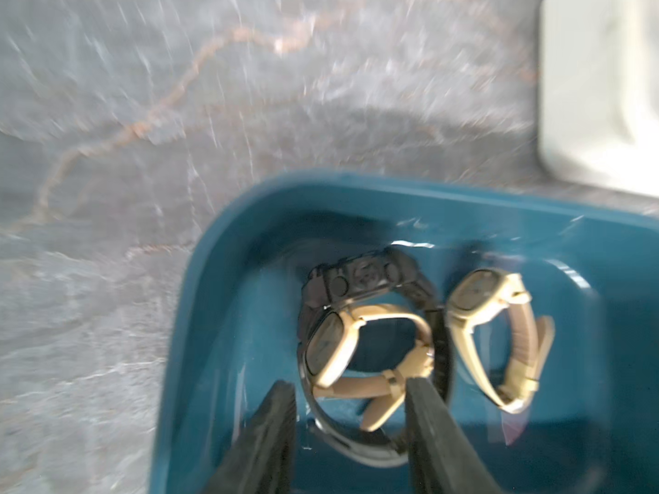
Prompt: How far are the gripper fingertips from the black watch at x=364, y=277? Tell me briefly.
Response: The gap is 5 cm.

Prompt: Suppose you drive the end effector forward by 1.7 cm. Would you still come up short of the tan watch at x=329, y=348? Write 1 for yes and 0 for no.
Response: 1

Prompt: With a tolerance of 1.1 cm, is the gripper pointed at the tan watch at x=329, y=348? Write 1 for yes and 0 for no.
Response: 0

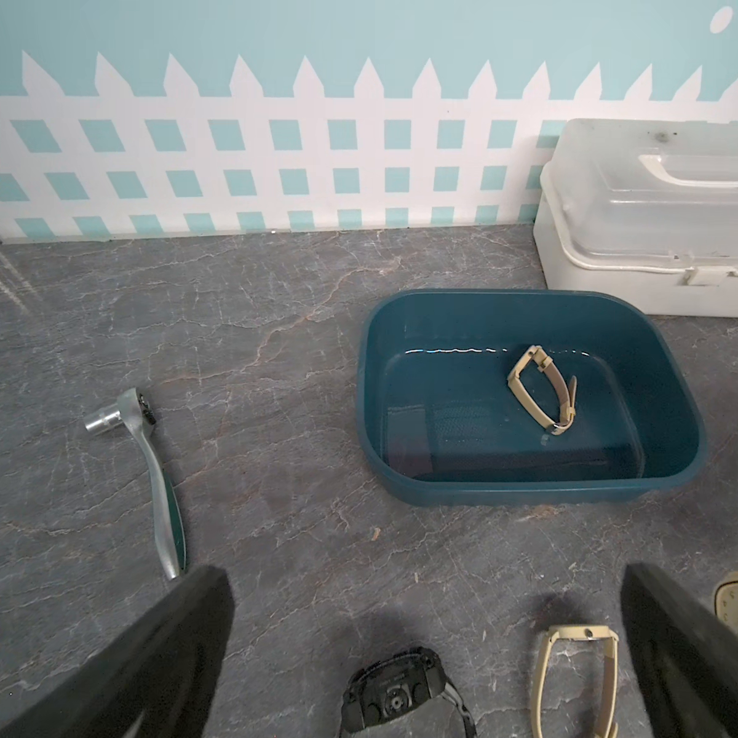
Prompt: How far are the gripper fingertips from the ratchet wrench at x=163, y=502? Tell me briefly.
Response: The gap is 26 cm.

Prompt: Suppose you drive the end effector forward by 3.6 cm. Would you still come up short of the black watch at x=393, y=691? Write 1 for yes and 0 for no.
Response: 1

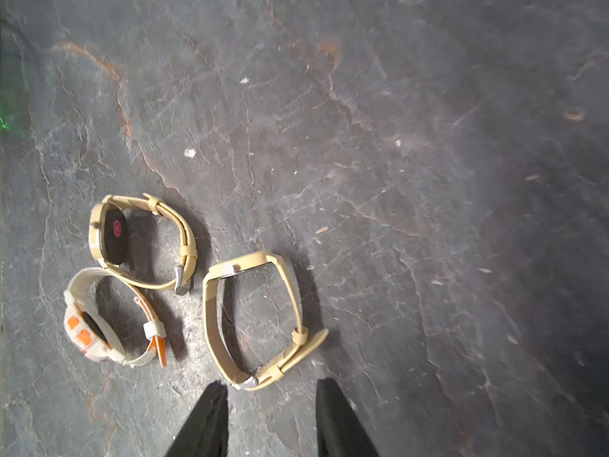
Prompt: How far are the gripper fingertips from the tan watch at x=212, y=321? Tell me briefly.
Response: The gap is 7 cm.

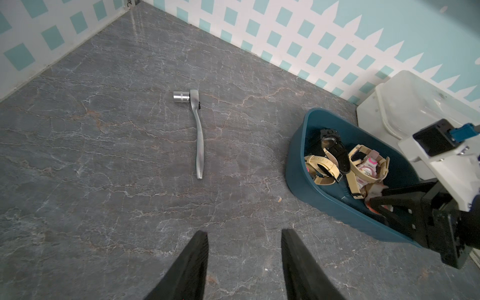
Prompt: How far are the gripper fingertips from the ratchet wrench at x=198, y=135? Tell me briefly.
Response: The gap is 19 cm.

